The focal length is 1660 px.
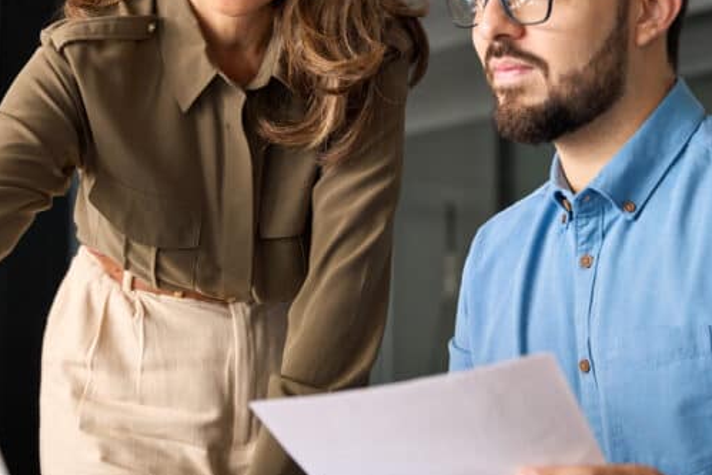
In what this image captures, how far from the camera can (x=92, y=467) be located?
175 cm

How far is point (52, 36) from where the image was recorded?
1858 millimetres

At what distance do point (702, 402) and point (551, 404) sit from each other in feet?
1.62

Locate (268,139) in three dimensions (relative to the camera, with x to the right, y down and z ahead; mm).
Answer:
(-99, -112, 1880)

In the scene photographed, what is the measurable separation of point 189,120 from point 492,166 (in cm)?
321

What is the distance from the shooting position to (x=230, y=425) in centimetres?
179

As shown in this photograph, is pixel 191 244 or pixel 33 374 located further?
pixel 33 374

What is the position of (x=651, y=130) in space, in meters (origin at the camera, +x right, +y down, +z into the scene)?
(0.26, -0.10, 1.49)

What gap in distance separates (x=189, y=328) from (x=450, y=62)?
3.27 metres

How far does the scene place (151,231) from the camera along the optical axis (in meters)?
1.84

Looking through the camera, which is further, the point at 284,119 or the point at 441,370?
the point at 441,370

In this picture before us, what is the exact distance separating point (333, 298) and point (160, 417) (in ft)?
0.73

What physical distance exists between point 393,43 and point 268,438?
1.70 ft

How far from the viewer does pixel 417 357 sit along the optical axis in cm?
482

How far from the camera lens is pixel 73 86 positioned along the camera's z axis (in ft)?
6.13

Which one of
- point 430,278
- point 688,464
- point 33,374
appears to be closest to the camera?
point 688,464

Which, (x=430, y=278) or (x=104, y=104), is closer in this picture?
(x=104, y=104)

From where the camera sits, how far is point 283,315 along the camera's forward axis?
189 centimetres

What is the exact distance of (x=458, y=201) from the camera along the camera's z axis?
4.98 m

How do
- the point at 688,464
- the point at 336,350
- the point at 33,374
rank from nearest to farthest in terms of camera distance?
the point at 688,464 → the point at 336,350 → the point at 33,374

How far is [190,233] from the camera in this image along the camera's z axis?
185 cm

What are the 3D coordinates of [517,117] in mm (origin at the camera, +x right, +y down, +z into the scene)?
(150, -112, 1556)

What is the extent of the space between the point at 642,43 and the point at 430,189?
3380mm
